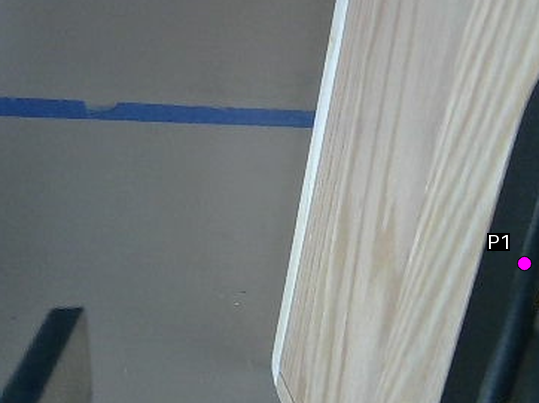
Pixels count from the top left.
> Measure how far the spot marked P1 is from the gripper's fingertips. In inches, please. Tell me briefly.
2.2 inches, roughly.
